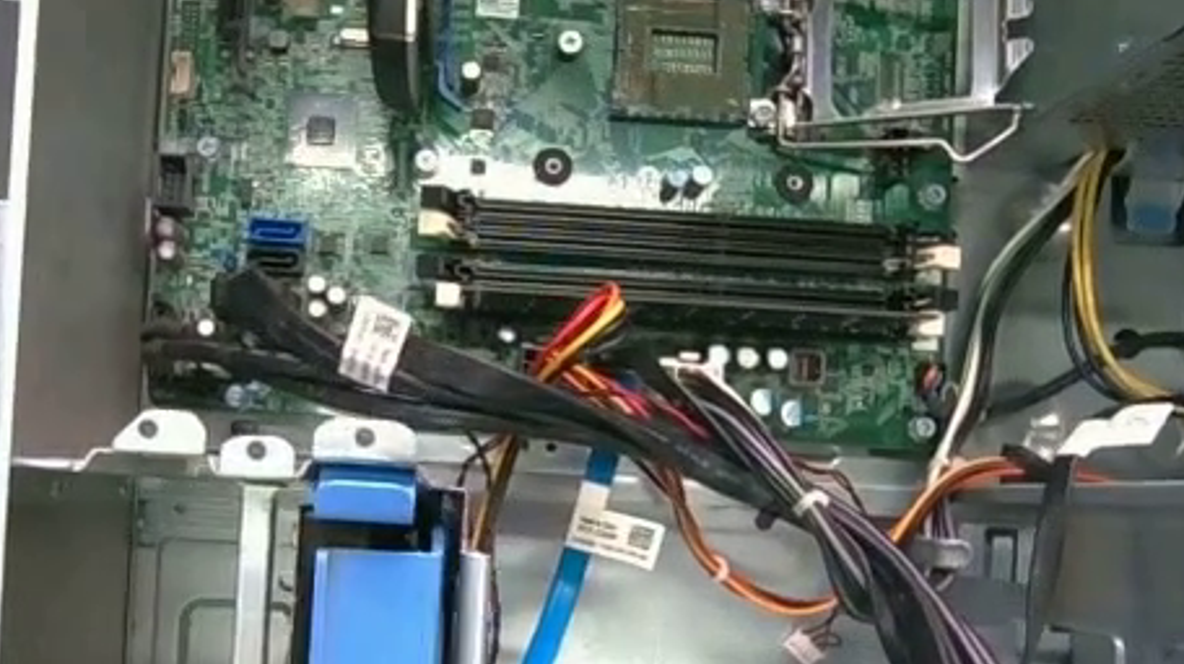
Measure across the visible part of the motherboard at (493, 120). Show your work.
True size ≈ 24.1 cm
Endpoints: (165, 100), (950, 150)
Size in pixels = √((950 - 165)² + (150 - 100)²) = 787 px
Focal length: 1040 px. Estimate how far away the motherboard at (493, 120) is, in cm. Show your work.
Depth = focal length · true size / size in pixels = 1040 · 24.1 / 787 = 31.8 cm
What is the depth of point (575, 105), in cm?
31.6
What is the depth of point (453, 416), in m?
0.250
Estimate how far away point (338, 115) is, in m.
0.313
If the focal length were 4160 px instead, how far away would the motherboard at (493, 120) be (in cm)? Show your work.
Depth = focal length · true size / size in pixels = 4160 · 24.1 / 787 = 127.4 cm
